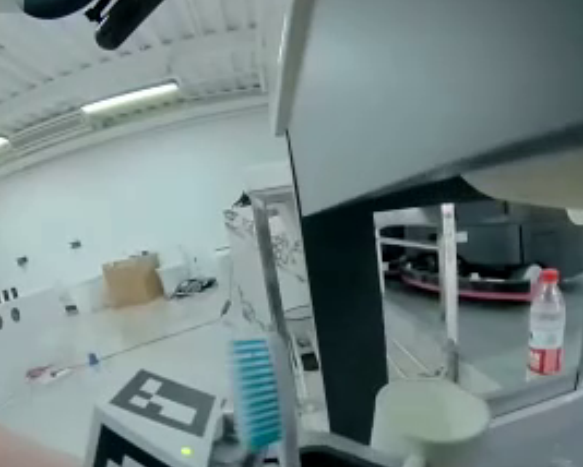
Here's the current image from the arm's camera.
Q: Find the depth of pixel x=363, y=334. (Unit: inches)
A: 11.2in
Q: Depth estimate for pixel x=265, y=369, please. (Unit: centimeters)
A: 9.5cm
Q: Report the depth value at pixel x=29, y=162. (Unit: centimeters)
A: 439.2cm
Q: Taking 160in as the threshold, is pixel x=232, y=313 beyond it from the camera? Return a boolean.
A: false
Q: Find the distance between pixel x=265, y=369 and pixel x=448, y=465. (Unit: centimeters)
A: 14.9cm
